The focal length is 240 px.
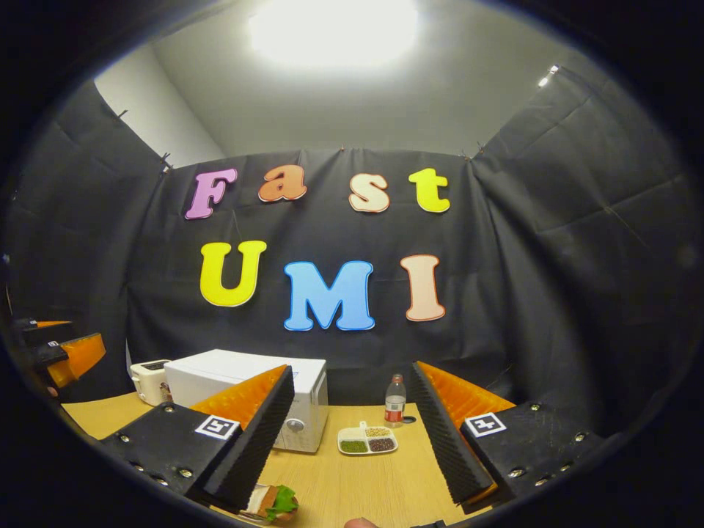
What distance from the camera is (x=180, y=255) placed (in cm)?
87.8

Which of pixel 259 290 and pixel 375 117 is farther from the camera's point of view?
pixel 375 117

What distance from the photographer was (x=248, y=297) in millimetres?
840

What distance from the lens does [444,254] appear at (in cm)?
90.2

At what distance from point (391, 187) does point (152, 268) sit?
49.25 inches

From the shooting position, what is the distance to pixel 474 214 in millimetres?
928

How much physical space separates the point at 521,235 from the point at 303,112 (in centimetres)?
212.7

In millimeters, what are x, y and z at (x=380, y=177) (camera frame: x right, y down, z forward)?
(132, -461, 1023)

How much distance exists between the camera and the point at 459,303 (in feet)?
2.729

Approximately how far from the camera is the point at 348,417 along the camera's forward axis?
0.620m

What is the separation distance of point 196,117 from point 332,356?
2.734m

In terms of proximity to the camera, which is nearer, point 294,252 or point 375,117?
point 294,252

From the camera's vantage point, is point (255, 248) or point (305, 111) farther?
point (305, 111)

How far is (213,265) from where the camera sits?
0.872 metres

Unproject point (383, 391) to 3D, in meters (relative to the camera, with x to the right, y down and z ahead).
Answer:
(0.116, 0.530, 0.742)

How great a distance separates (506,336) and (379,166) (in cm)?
101.1

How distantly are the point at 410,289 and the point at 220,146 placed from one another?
2.662m

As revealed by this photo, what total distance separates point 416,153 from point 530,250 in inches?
31.28

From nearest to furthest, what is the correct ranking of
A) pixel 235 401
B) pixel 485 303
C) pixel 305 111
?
pixel 235 401, pixel 485 303, pixel 305 111

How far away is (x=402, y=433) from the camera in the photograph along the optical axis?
0.496 meters

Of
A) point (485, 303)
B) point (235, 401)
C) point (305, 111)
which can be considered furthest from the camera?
point (305, 111)

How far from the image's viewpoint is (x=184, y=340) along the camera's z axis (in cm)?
77.4

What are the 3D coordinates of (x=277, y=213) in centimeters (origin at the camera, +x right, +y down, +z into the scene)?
(-31.9, -24.6, 95.0)
